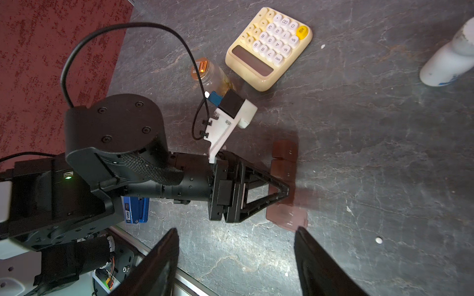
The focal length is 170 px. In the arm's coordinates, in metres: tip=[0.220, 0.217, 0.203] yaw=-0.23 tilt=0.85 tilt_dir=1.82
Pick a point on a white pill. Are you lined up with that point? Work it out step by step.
White pill: pixel (378, 240)
Where the gripper would land if lowered vertically: (289, 208)
Error right in the image ~ 0.105 m
Error up in the image ~ -0.033 m
Image right, in the arm's axes = (cos(yaw), sin(yaw)) = (cos(-0.23), sin(-0.23)) = (0.974, -0.228)
Image up, in the arm's axes = (-sin(yaw), cos(yaw)) = (0.228, 0.974)
Move = error right * image right + error up * image up = 0.105 * (0.974, -0.228) + (-0.033) * (0.228, 0.974) = (0.095, -0.056) m
Goal = tip + move = (0.220, 0.217) + (0.095, -0.056) = (0.315, 0.161) m
Distance to move = sqrt(0.095**2 + (-0.056)**2) = 0.110 m
Lined up (within 0.02 m)? 0.110 >= 0.02, so no
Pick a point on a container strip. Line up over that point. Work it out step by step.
Container strip: pixel (284, 153)
Where the gripper would land if lowered vertically: (289, 208)
Error right in the image ~ 0.003 m
Error up in the image ~ 0.077 m
Image right, in the arm's axes = (cos(yaw), sin(yaw)) = (cos(-0.23), sin(-0.23)) = (0.974, -0.228)
Image up, in the arm's axes = (-sin(yaw), cos(yaw)) = (0.228, 0.974)
Move = error right * image right + error up * image up = 0.003 * (0.974, -0.228) + 0.077 * (0.228, 0.974) = (0.020, 0.074) m
Goal = tip + move = (0.220, 0.217) + (0.020, 0.074) = (0.240, 0.291) m
Distance to move = sqrt(0.020**2 + 0.074**2) = 0.077 m
Lined up before moving (within 0.02 m)? 0.077 >= 0.02, so no
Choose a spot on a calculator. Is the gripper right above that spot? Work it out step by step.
Calculator: pixel (269, 46)
Where the gripper would land if lowered vertically: (289, 208)
Error right in the image ~ -0.009 m
Error up in the image ~ 0.266 m
Image right, in the arm's axes = (cos(yaw), sin(yaw)) = (cos(-0.23), sin(-0.23)) = (0.974, -0.228)
Image up, in the arm's axes = (-sin(yaw), cos(yaw)) = (0.228, 0.974)
Move = error right * image right + error up * image up = -0.009 * (0.974, -0.228) + 0.266 * (0.228, 0.974) = (0.052, 0.261) m
Goal = tip + move = (0.220, 0.217) + (0.052, 0.261) = (0.272, 0.478) m
Distance to move = sqrt(0.052**2 + 0.261**2) = 0.266 m
Lined up (within 0.02 m)? 0.266 >= 0.02, so no
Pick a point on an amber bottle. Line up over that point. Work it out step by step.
Amber bottle: pixel (212, 76)
Where the gripper would land if lowered vertically: (289, 208)
Error right in the image ~ -0.090 m
Error up in the image ~ 0.193 m
Image right, in the arm's axes = (cos(yaw), sin(yaw)) = (cos(-0.23), sin(-0.23)) = (0.974, -0.228)
Image up, in the arm's axes = (-sin(yaw), cos(yaw)) = (0.228, 0.974)
Move = error right * image right + error up * image up = -0.090 * (0.974, -0.228) + 0.193 * (0.228, 0.974) = (-0.044, 0.209) m
Goal = tip + move = (0.220, 0.217) + (-0.044, 0.209) = (0.176, 0.426) m
Distance to move = sqrt((-0.044)**2 + 0.209**2) = 0.214 m
Lined up before moving (within 0.02 m)? 0.214 >= 0.02, so no
